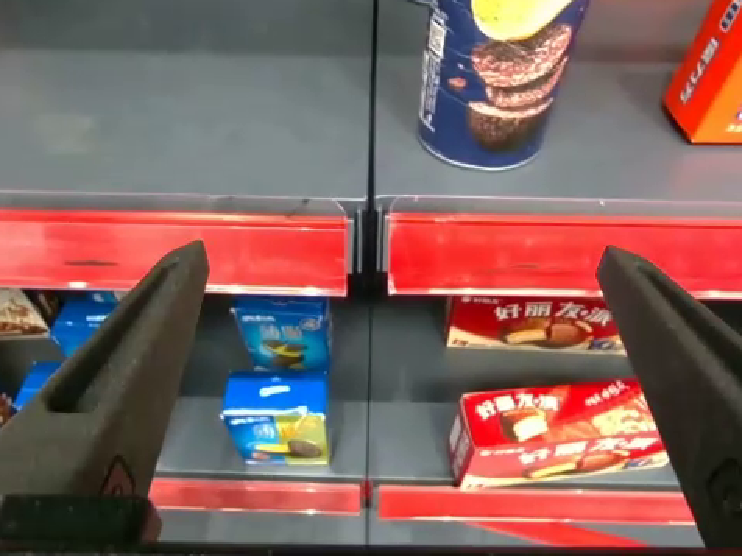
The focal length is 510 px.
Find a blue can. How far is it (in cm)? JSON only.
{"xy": [499, 42], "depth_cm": 20.8}
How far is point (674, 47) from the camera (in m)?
0.332
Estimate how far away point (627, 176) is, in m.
0.255
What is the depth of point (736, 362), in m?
0.087
